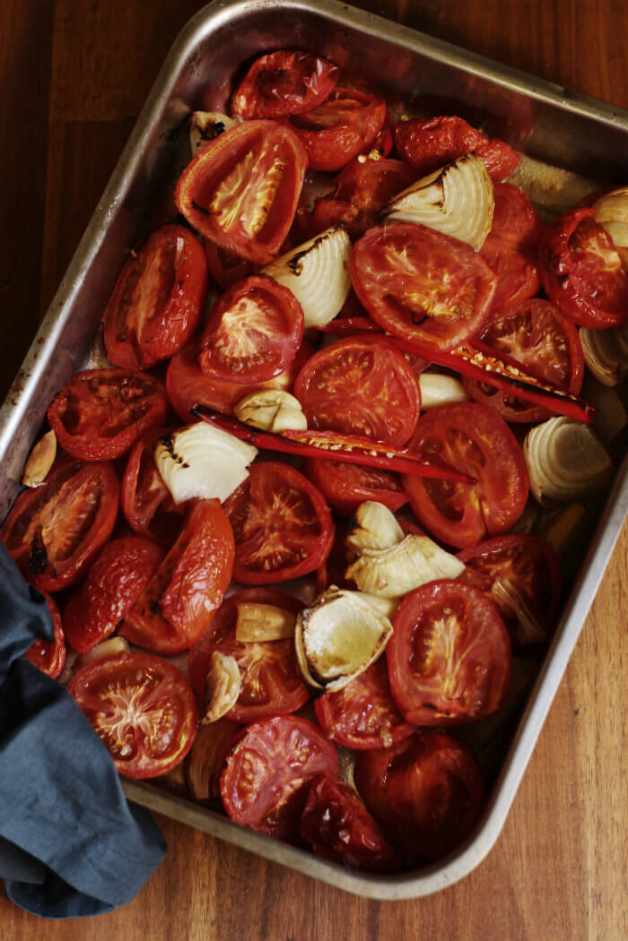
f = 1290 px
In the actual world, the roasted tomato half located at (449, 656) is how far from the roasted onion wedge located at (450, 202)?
~20.7 centimetres
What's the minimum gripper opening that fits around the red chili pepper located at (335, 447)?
~1.1 centimetres
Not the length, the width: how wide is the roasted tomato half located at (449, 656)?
~5.4 centimetres
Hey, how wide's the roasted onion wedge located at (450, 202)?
~3.4 centimetres
